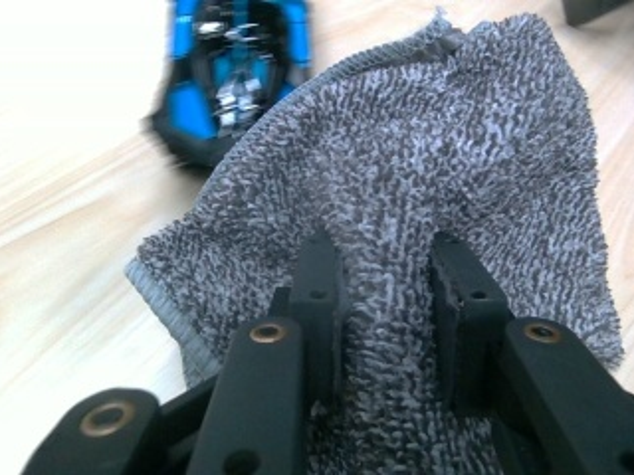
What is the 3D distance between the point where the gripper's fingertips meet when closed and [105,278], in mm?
111

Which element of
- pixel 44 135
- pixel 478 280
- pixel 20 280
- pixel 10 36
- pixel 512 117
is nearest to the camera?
pixel 478 280

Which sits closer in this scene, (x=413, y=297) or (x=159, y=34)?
(x=413, y=297)

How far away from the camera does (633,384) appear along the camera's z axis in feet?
0.567

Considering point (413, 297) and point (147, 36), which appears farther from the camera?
point (147, 36)

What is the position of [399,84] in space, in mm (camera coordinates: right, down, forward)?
(19, -35, 97)

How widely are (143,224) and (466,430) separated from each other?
0.148 metres

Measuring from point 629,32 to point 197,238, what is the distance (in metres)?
0.332

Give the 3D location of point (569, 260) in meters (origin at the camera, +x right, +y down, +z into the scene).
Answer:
(0.060, 0.005, 0.099)

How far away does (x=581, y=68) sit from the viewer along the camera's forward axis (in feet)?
0.846

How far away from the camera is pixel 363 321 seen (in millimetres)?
77

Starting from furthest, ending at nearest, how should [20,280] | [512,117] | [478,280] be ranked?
[20,280]
[512,117]
[478,280]

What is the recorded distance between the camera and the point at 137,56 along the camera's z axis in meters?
0.218

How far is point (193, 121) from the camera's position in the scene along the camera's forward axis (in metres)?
0.169

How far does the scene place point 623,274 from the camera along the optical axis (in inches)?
7.70

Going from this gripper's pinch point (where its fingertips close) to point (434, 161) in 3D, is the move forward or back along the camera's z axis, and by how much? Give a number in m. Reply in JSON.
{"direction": "back", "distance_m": 0.023}

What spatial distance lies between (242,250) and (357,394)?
42 millimetres

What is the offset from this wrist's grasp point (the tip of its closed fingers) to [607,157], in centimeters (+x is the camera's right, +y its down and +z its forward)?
(14.4, -5.2, 11.4)

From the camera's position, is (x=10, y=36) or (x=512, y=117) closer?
(x=512, y=117)

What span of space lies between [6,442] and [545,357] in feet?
0.532

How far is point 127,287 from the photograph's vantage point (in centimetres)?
16.7

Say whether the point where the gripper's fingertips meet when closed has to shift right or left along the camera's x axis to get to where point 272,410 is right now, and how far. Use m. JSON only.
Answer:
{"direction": "left", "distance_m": 0.021}

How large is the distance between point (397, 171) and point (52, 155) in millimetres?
164

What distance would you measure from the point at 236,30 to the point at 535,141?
5.63 inches

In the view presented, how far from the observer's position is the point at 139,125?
0.200 m

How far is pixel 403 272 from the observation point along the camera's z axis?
81 mm

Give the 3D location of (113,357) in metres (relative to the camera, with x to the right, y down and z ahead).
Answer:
(-0.072, 0.043, 0.156)
